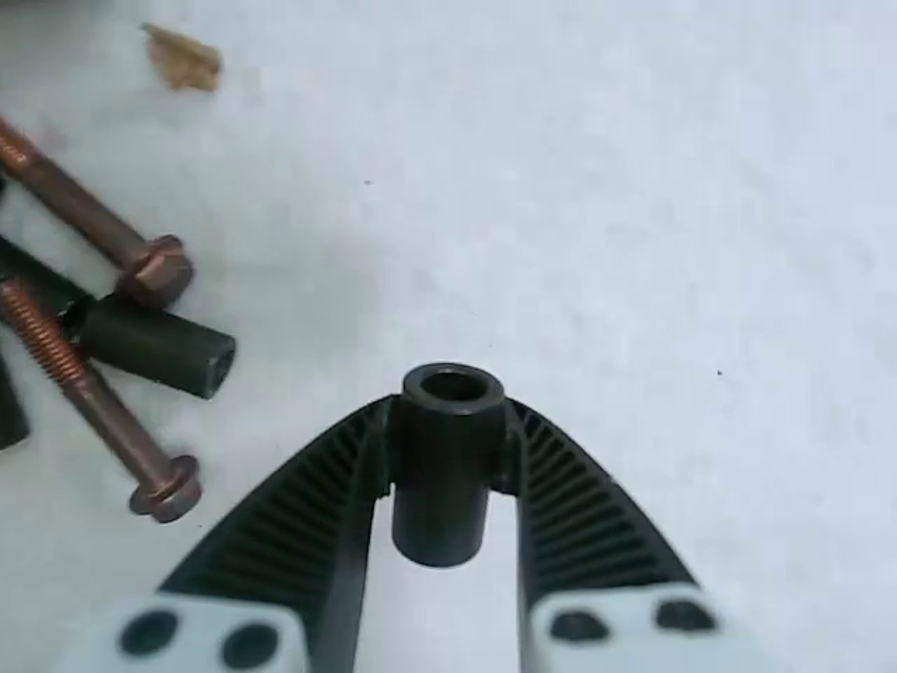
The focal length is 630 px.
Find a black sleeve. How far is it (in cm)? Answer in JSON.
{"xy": [449, 484], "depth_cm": 12.4}
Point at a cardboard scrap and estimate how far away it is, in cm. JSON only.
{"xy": [184, 59], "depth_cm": 16.3}
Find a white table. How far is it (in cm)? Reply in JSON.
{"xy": [631, 211], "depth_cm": 17.1}
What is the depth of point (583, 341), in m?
0.18
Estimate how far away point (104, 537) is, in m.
0.19
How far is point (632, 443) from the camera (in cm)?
18.7
